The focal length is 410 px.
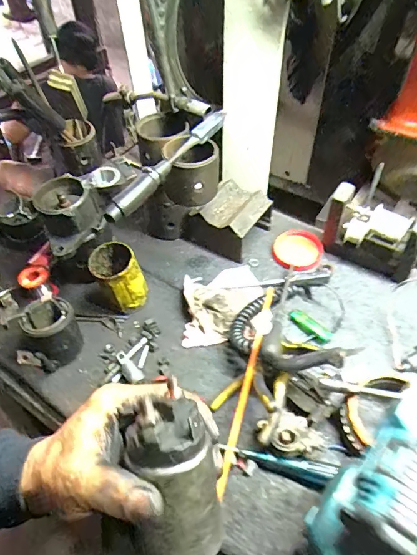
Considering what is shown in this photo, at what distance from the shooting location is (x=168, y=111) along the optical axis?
26.86 inches

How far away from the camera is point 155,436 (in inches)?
9.21

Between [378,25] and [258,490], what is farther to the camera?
[378,25]

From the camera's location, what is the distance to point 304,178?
1.240 metres

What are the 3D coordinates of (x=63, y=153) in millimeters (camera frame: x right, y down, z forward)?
(-599, -511, 1689)

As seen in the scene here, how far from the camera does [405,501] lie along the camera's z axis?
221 mm

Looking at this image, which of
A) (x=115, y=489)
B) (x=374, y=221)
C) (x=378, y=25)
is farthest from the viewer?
(x=378, y=25)

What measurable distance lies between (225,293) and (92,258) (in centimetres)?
22.5

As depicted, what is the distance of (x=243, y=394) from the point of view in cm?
56.0

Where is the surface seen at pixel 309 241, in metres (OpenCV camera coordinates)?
(0.192, -0.069, 0.778)

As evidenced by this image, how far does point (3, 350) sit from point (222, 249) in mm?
413

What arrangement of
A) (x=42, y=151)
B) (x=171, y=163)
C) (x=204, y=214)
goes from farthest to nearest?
1. (x=42, y=151)
2. (x=204, y=214)
3. (x=171, y=163)

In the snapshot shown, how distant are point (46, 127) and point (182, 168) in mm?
243

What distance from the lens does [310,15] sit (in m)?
0.865

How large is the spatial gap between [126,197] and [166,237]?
24.8cm

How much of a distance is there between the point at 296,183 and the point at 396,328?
0.678 meters

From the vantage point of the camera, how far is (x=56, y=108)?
0.544 metres

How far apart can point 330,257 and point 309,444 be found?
35.4 cm

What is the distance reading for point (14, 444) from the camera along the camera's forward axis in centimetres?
30.3

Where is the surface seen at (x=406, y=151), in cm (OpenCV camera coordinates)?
(93.7, -60.0, 194.1)

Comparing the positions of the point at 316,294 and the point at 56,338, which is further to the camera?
the point at 316,294

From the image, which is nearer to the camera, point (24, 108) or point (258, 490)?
point (258, 490)

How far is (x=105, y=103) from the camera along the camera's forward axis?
0.735m
